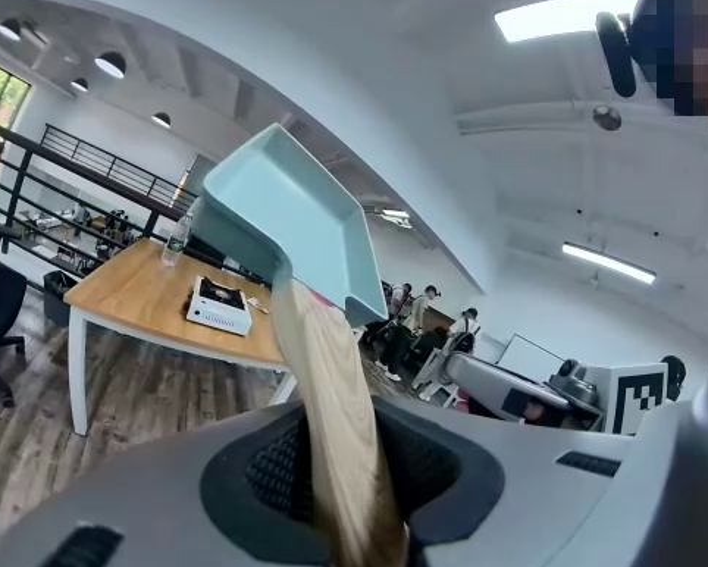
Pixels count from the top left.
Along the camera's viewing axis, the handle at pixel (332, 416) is 8 cm out.
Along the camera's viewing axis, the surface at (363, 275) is 22 cm out.
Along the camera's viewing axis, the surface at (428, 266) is 514 cm out.
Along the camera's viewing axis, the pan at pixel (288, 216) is 21 cm out.
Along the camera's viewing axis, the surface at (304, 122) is 161 cm out.
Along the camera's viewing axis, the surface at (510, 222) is 333 cm out.
